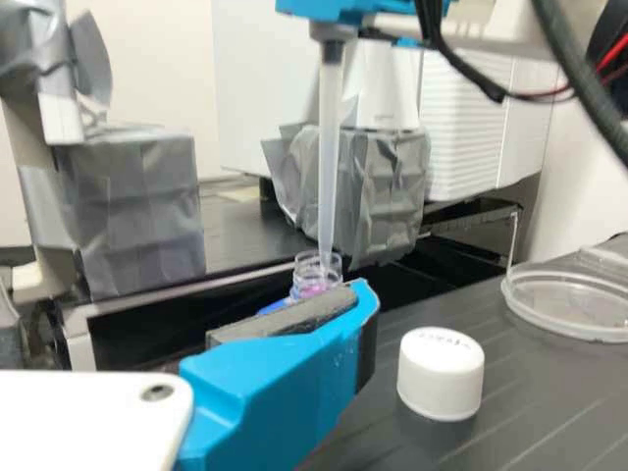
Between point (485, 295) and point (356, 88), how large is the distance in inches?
10.56

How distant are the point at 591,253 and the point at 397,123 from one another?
0.191 meters

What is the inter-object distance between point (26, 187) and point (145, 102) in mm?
635

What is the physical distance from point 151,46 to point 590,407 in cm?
89.1

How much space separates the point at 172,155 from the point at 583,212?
23.42 inches

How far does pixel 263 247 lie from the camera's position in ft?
1.446

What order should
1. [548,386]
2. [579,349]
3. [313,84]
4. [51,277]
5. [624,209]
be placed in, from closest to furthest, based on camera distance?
[548,386] < [579,349] < [51,277] < [313,84] < [624,209]

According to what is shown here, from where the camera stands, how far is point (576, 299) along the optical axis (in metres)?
0.320

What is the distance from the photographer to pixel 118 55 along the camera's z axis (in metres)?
0.810

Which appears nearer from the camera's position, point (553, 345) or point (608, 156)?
point (553, 345)

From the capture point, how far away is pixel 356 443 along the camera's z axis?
18.5 centimetres

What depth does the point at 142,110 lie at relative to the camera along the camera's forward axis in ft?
2.806

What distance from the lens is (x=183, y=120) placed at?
89.8cm

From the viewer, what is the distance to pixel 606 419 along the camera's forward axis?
0.655ft

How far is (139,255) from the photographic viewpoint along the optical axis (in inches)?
12.56

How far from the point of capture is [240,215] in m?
0.579

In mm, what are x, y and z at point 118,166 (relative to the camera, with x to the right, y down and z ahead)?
(-136, -48, 300)

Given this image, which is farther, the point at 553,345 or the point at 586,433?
the point at 553,345

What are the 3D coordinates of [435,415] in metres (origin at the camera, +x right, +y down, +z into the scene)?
(0.055, 0.083, 0.198)

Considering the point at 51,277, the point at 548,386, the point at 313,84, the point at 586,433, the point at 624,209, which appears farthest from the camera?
the point at 624,209

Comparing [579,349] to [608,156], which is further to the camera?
[608,156]

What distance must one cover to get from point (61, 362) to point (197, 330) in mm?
102

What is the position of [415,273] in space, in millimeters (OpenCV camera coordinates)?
(186, 69, 788)
